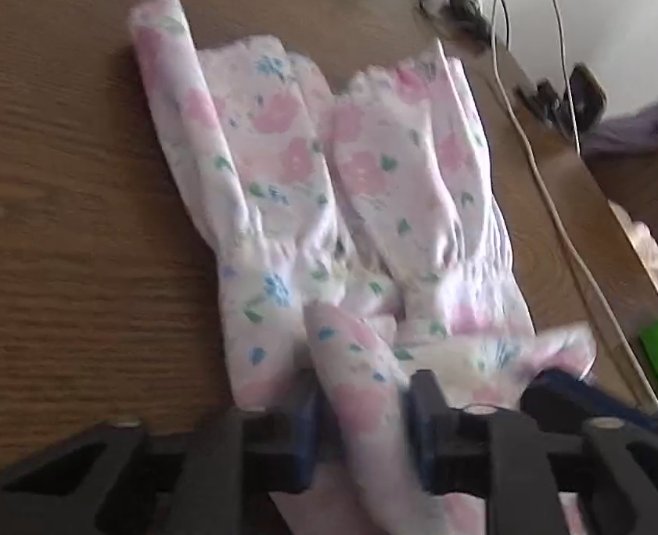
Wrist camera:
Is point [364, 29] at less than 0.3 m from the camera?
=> no
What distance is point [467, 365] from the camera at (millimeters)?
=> Somewhere near 185 mm.
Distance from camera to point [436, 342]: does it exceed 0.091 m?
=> yes
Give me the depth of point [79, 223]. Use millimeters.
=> Somewhere near 159 mm.
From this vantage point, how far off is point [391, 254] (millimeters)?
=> The camera is 205 mm from point [391, 254].
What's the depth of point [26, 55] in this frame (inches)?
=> Roughly 7.0 in.
